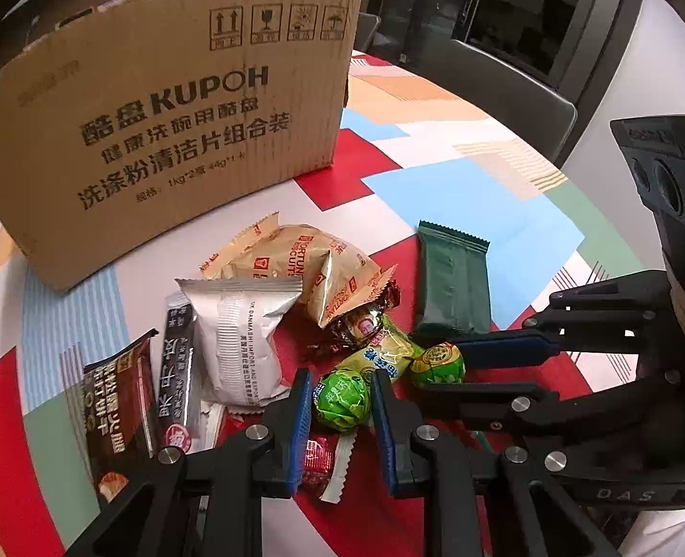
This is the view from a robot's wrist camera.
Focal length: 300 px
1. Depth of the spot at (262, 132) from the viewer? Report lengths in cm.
16.1 cm.
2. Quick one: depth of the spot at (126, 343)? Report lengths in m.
0.125 m.
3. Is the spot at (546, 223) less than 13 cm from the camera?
No.
